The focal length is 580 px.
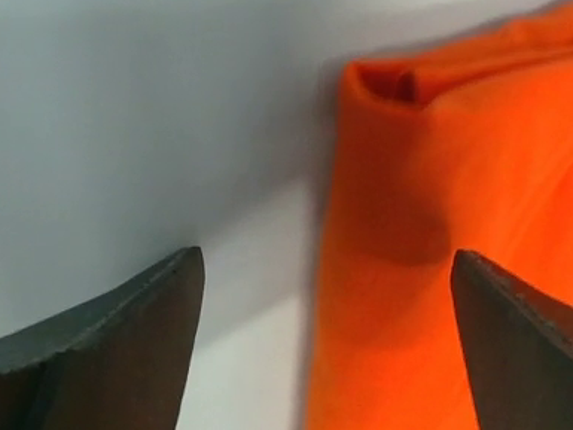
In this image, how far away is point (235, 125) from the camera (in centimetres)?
14.4

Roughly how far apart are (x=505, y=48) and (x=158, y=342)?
0.422ft

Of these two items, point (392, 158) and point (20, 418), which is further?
point (392, 158)

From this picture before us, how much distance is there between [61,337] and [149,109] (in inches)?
2.27

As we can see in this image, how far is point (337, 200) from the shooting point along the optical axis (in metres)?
0.163

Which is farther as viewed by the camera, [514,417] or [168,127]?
[168,127]

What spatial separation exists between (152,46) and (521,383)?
0.307 ft

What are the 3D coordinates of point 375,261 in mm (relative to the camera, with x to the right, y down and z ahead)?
(25, 13, 163)

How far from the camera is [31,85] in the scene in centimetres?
11.2

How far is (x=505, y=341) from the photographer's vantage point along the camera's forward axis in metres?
0.104

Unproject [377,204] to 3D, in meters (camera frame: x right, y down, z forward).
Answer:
(0.024, -0.003, 0.154)

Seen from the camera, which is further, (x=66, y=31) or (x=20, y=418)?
(x=66, y=31)

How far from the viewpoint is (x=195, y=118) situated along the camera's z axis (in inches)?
5.35

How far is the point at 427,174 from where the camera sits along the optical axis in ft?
0.483

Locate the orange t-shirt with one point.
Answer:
(402,323)

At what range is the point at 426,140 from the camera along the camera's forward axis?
14.1 centimetres

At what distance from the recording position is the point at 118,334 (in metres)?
0.091

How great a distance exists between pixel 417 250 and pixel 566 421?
3.35 inches
